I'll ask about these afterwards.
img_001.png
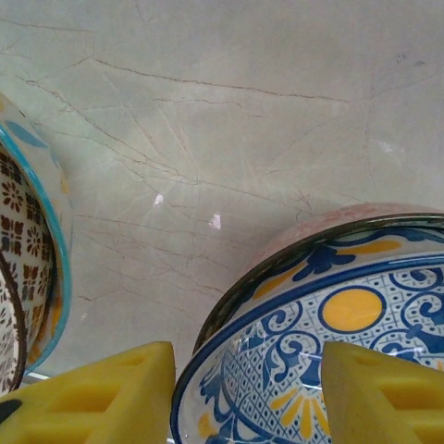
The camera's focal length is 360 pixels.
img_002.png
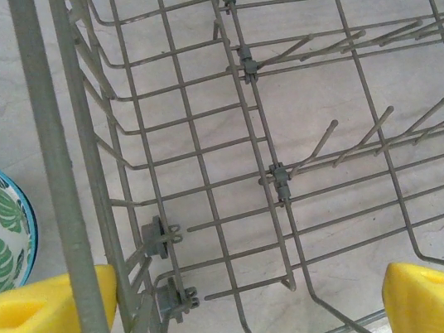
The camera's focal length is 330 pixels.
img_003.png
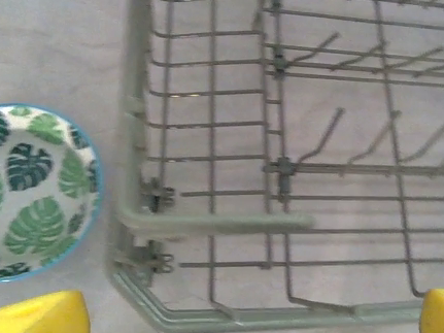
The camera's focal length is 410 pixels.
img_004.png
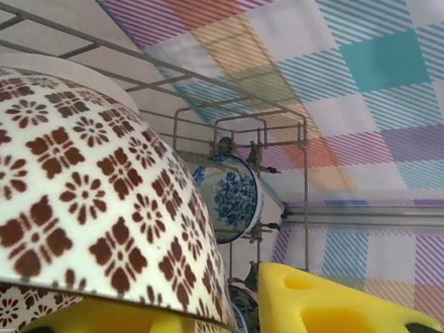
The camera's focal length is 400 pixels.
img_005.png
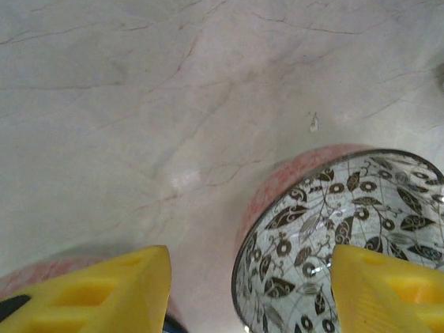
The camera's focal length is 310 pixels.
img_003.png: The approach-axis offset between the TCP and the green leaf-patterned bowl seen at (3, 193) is 0.20 m.
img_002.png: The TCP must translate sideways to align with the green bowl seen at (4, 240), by 0.18 m to the left.
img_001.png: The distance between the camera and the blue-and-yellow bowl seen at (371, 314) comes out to 0.14 m.
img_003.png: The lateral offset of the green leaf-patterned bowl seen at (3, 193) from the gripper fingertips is 0.19 m to the left.
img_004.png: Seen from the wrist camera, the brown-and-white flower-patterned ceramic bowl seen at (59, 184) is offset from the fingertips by 0.03 m to the left.
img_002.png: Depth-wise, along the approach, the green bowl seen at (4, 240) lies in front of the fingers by 0.12 m.
